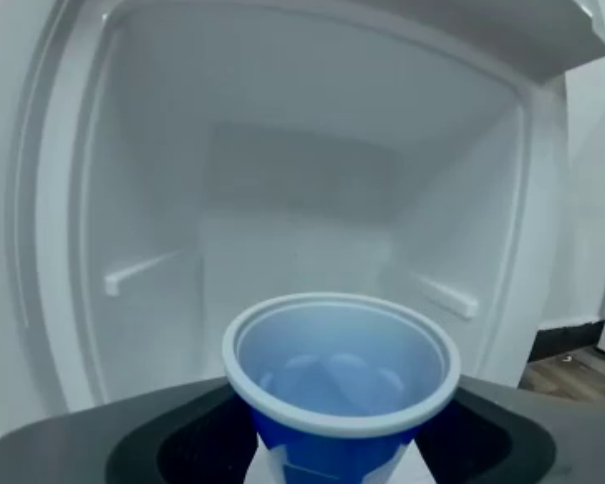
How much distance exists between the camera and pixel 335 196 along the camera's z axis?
10.14 inches

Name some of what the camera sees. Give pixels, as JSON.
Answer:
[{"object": "blue plastic cup", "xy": [342, 401]}]

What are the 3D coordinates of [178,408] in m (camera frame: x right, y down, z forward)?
(-0.037, 0.047, 0.061)

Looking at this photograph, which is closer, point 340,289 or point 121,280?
point 121,280

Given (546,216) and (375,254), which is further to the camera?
(375,254)

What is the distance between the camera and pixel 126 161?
0.125 metres

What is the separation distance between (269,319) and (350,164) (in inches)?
8.10

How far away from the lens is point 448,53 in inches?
3.87

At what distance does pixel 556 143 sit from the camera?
10.3cm

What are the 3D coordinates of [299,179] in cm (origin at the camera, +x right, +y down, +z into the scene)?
(-0.4, -6.4, 25.4)

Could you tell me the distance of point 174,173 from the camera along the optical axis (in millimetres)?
186

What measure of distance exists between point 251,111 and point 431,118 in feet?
0.520

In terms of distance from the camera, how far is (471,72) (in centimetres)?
10.4

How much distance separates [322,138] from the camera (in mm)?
244

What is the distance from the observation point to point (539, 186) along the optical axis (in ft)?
0.349

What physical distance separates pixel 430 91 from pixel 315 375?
181mm

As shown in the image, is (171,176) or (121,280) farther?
(171,176)

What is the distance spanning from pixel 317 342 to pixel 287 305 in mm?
20
